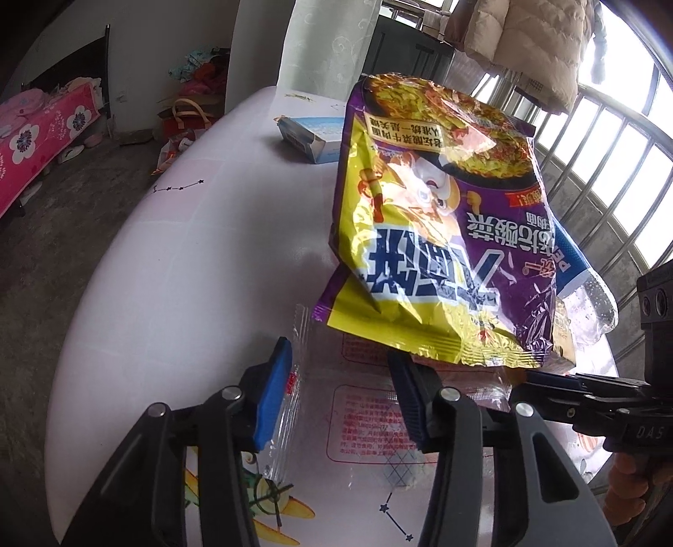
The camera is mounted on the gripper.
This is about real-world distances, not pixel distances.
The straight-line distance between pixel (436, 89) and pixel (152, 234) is 23.7 cm.
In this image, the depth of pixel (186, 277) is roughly 13.4 cm.
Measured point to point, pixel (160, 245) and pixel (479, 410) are 19.1 cm apart.
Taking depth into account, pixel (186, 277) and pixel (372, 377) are 11.9 cm apart.
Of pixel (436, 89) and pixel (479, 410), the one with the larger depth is pixel (436, 89).
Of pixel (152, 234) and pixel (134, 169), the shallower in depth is pixel (152, 234).
